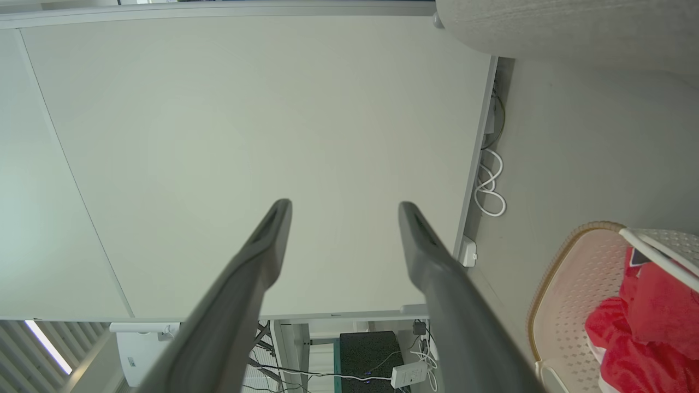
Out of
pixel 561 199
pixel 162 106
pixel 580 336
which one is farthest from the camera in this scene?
pixel 162 106

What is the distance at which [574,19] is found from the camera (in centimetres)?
17.3

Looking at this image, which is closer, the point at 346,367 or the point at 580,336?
the point at 580,336

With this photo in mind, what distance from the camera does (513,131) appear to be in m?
0.720

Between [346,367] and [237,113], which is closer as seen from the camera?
[237,113]

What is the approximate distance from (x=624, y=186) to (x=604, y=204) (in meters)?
0.048

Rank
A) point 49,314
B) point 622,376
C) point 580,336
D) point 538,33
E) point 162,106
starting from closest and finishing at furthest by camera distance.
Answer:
1. point 538,33
2. point 622,376
3. point 580,336
4. point 162,106
5. point 49,314

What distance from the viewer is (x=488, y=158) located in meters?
0.840

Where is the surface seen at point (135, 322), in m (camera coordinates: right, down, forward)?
(-0.837, 0.500, 1.027)

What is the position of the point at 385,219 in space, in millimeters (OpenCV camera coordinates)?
(121, 73, 858)

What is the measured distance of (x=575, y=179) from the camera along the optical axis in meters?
0.534

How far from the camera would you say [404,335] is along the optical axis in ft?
6.756

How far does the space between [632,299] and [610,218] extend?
169mm

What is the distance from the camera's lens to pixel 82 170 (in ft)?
2.366

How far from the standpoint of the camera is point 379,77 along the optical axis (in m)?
0.675

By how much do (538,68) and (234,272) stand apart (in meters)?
0.785

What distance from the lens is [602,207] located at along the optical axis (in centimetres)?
47.9

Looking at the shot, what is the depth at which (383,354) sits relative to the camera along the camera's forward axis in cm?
204.7

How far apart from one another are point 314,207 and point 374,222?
198 millimetres

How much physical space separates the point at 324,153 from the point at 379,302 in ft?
2.028

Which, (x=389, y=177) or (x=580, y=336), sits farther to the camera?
(x=389, y=177)

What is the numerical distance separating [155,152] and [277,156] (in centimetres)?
32.7

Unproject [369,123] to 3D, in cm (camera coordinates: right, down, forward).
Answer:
(6.0, -19.7, 72.2)
